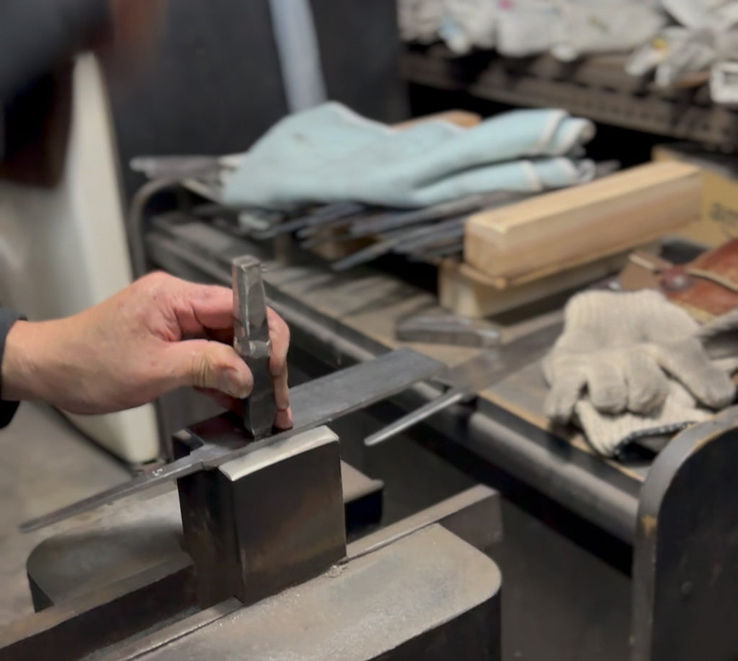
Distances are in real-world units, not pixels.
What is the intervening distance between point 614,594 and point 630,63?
0.82 metres

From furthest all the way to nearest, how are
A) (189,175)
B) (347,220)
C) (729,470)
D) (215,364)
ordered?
(189,175) > (347,220) > (729,470) > (215,364)

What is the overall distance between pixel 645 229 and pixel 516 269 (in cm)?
22

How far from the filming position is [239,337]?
0.51 m

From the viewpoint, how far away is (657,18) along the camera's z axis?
1.36 m

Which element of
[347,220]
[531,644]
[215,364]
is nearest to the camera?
[215,364]

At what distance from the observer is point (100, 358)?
0.57 m

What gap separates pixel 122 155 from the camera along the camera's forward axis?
55.3 inches

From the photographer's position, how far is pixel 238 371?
509 millimetres

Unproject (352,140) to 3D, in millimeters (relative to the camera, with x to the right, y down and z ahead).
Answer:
(-25, -278, 1290)

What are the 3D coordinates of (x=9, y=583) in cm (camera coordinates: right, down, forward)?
(-41, 29, 100)

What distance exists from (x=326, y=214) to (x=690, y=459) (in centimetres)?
59

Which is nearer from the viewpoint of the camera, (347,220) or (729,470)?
(729,470)

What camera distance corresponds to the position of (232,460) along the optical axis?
511 millimetres

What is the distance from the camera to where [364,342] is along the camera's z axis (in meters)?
1.06

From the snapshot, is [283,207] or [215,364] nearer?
[215,364]

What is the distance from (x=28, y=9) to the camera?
1.07 metres

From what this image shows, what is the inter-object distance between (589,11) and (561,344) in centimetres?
72

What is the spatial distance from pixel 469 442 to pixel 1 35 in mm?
748

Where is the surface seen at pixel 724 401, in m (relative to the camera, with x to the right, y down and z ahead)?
(0.33, 0.07, 0.83)

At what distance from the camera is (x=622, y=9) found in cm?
137

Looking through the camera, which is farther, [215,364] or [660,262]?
[660,262]

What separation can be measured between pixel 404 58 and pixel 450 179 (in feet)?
2.28
